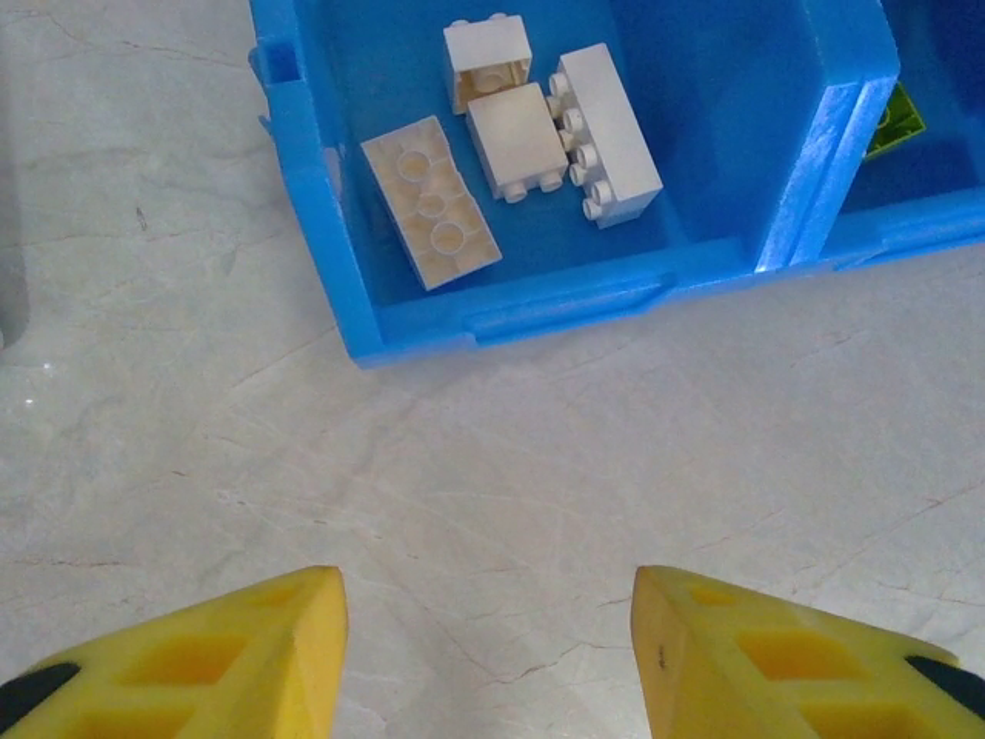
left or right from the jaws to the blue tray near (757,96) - right
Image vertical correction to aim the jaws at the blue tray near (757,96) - up
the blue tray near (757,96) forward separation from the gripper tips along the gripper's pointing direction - 14 cm
